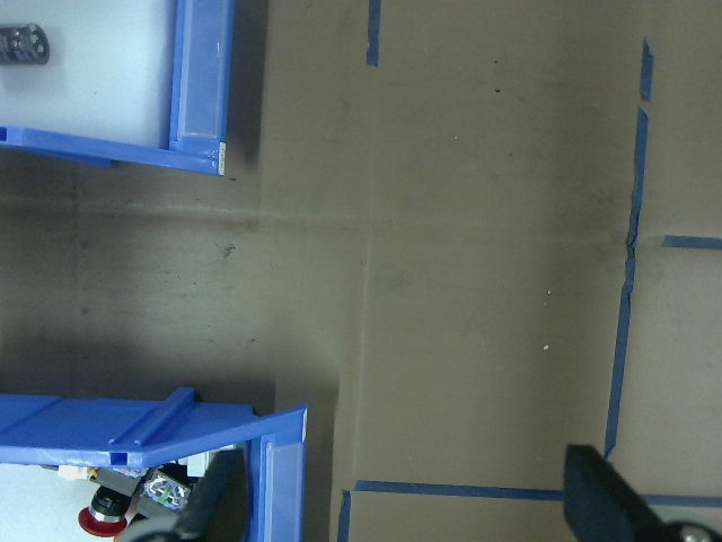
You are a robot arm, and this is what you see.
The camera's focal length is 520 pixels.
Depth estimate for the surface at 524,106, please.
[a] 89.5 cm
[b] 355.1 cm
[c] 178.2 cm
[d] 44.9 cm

[d] 44.9 cm

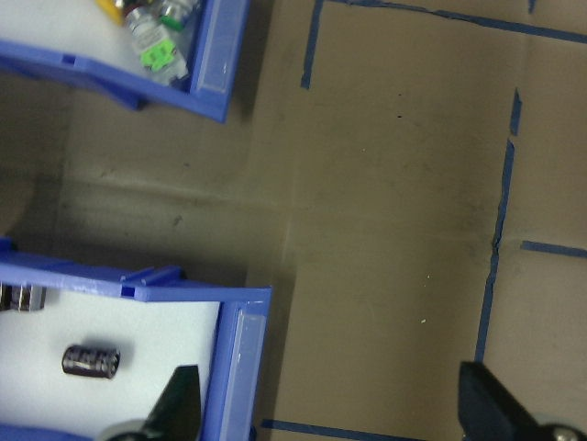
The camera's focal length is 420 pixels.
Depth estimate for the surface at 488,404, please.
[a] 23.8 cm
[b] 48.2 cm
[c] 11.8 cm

[c] 11.8 cm

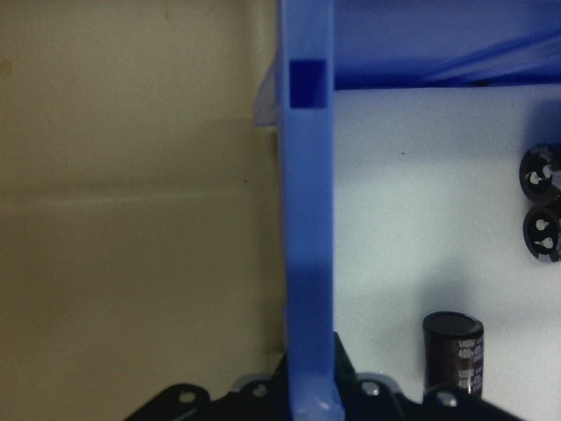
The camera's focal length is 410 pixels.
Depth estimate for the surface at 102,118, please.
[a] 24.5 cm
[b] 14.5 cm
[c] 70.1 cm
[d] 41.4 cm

[a] 24.5 cm

